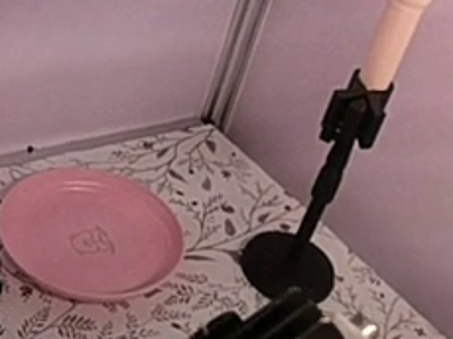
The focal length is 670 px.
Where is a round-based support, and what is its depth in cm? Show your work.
Location: (276, 263)
Opposite edges: (240, 261), (333, 270)
Size in pixels = sqrt((333 - 240)^2 + (270 - 261)^2) = 93 px
Real size ≈ 11.0 cm
Distance from the camera = focal length * real size / size in pixels = 670 * 11.0 / 93 = 79.2 cm
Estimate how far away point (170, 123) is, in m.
0.968
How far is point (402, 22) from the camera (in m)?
0.587
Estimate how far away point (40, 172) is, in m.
0.727
